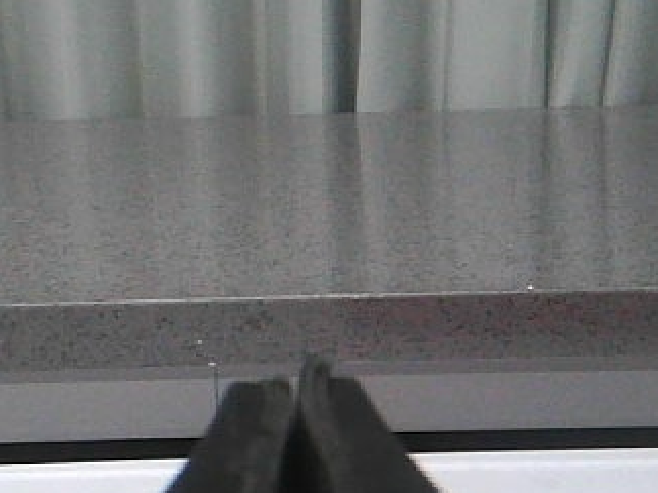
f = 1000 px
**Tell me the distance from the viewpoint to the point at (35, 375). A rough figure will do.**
I'd say 56 centimetres.

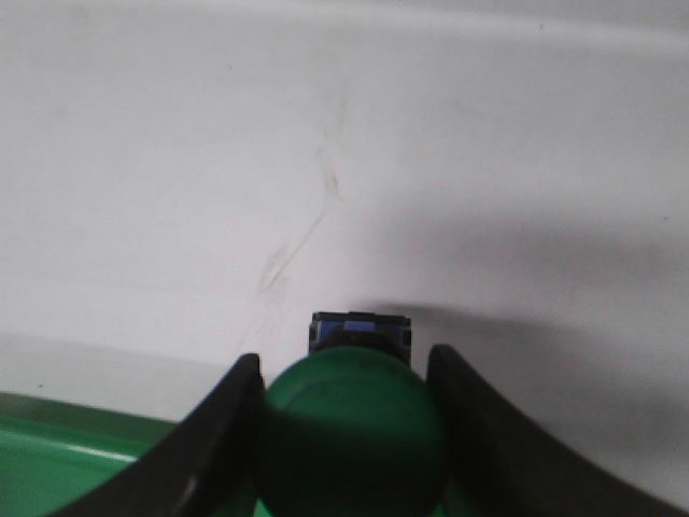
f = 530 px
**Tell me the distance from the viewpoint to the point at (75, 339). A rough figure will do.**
I'd say 21 centimetres.

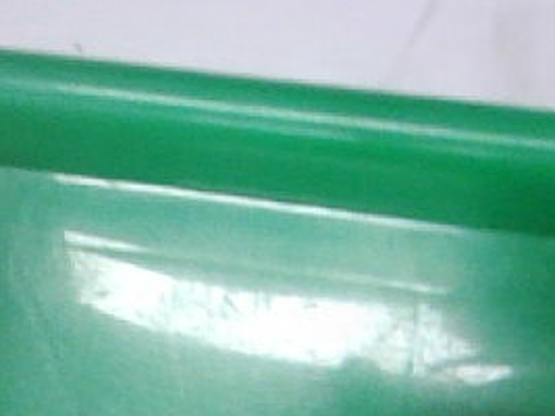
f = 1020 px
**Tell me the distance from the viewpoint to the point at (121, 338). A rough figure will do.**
I'd say 22 centimetres.

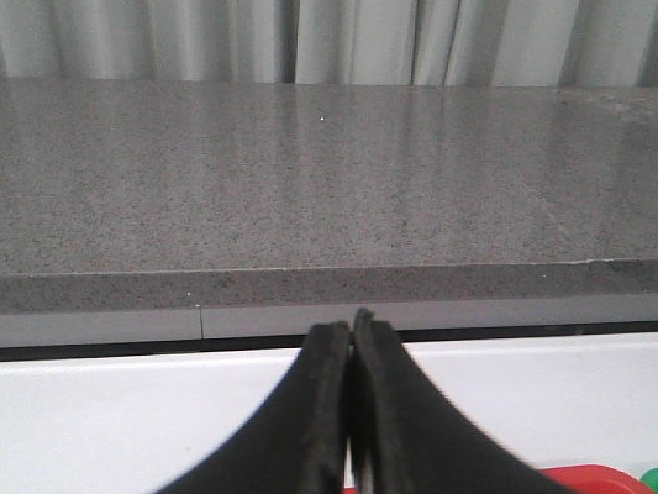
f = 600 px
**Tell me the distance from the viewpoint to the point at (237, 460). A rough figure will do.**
I'd say 7 centimetres.

